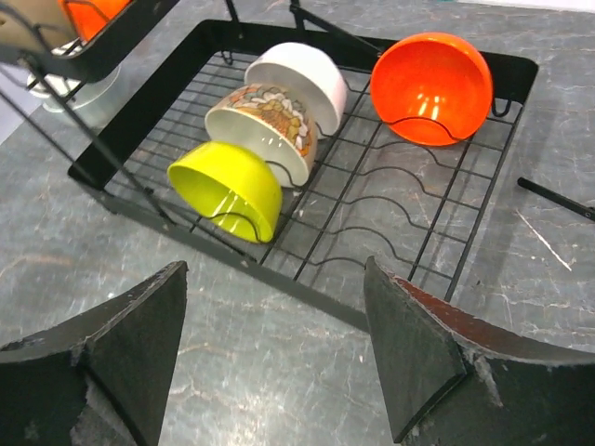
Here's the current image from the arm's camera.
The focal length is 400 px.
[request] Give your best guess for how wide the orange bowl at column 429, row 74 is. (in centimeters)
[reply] 10.9cm
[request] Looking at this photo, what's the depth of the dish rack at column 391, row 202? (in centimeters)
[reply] 40.1cm
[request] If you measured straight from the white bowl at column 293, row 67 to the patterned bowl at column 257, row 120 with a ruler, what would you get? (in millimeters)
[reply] 71mm
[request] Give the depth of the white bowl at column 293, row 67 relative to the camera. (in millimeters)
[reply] 367mm
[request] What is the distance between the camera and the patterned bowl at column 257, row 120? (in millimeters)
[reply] 337mm
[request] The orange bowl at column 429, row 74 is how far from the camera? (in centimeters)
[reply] 37.8cm
